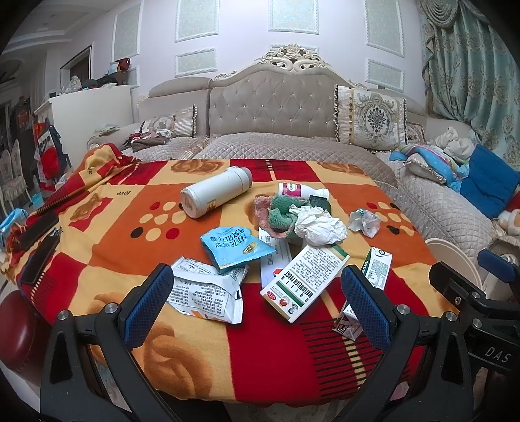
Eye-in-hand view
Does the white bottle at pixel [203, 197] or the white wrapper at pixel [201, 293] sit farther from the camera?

the white bottle

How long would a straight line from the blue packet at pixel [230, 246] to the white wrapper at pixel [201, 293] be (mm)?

85 mm

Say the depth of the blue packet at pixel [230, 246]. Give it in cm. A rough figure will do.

28 cm

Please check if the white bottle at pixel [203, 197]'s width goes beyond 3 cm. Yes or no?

yes

